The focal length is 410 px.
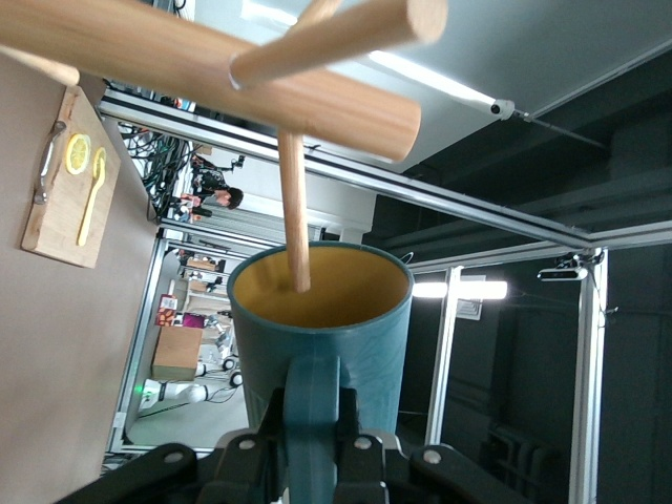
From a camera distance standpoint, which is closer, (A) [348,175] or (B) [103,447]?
(A) [348,175]

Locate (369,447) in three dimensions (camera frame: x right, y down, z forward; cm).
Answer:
(0.8, 5.4, 11.5)

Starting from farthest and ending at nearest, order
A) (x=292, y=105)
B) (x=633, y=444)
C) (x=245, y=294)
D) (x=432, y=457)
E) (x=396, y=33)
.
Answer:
(x=633, y=444) → (x=245, y=294) → (x=292, y=105) → (x=432, y=457) → (x=396, y=33)

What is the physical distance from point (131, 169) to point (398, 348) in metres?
1.120

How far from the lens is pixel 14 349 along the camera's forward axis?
1.889 ft

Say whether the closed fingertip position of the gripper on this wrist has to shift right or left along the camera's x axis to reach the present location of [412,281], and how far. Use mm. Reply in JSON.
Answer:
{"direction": "right", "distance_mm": 41}

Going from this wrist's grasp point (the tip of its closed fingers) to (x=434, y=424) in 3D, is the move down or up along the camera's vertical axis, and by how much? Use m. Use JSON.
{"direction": "down", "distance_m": 0.542}

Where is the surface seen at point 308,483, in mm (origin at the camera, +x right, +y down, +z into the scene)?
(-10, 73, 130)

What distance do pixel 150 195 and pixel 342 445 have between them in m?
1.528

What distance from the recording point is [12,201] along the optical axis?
1.577 ft

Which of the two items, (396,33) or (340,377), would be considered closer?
(396,33)

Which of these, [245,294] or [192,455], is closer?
[192,455]

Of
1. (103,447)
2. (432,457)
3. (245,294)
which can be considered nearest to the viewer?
(432,457)

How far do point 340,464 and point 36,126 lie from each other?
1.926ft

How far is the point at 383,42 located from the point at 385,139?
0.073 metres

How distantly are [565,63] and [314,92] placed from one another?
355.9cm

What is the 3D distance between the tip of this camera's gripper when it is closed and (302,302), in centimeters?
5.7

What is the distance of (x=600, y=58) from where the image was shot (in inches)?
112.53

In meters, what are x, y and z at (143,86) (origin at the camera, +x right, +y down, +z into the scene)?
(-0.062, -0.053, 0.127)

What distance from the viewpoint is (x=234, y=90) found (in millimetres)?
128

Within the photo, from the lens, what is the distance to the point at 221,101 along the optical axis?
0.429ft

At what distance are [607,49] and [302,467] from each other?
3559mm

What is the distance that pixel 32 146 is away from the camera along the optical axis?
1.639 ft

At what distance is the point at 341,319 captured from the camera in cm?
21.2

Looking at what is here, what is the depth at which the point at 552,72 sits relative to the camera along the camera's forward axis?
10.110 feet

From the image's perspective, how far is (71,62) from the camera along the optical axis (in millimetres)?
119

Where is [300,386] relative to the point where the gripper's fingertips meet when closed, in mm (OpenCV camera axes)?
(-2, -20, -32)
